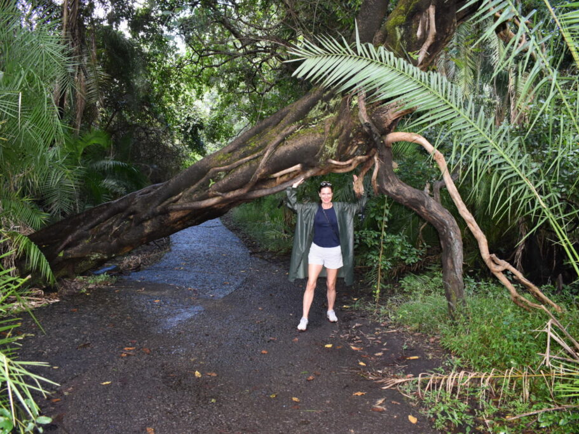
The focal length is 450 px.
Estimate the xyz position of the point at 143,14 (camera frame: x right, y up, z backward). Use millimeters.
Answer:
(-3559, 4955, -10994)

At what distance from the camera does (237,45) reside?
1189 centimetres

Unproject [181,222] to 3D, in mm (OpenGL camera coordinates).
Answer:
(-1592, -84, -6635)

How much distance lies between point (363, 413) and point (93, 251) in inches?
187

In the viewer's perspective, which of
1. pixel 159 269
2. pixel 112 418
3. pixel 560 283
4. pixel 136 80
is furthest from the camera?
pixel 136 80

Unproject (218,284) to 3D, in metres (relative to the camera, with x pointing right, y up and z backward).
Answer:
(-1.23, -1.17, -7.80)

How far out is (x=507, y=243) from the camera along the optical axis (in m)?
7.29

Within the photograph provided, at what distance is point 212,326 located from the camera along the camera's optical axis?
5609 millimetres

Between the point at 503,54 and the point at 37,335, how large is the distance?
16.6 feet

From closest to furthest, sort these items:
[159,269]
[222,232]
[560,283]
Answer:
[560,283], [159,269], [222,232]

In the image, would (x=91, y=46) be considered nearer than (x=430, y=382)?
No

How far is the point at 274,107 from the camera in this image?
419 inches

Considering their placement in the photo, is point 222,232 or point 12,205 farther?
point 222,232

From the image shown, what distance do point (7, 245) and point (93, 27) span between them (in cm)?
551

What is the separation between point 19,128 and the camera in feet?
16.3

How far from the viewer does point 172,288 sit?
7.30 m

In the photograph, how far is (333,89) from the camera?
5991 millimetres

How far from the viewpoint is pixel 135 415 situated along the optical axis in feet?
11.6

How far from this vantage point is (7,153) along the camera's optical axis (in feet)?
17.1

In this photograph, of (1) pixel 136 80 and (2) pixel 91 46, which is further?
(1) pixel 136 80

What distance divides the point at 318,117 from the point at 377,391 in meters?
3.49

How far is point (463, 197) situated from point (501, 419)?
4278 mm

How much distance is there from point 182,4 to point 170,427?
7.97m
